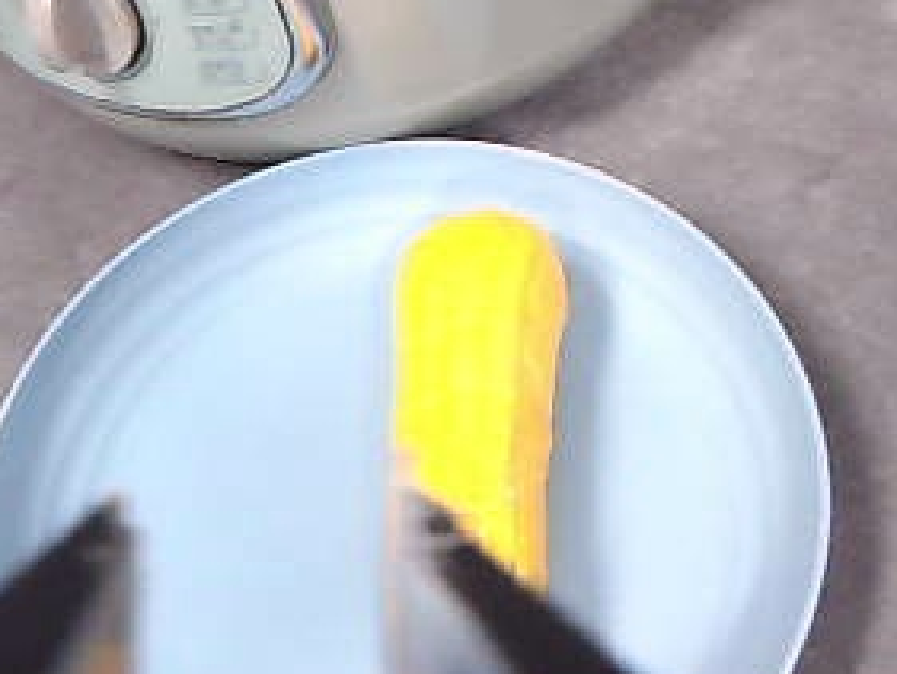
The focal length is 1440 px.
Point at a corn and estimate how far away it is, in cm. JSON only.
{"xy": [480, 311], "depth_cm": 33.7}
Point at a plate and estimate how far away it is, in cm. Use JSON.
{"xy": [212, 384], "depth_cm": 38.1}
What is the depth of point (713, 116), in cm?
39.9
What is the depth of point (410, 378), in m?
0.337
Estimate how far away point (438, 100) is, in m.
0.383
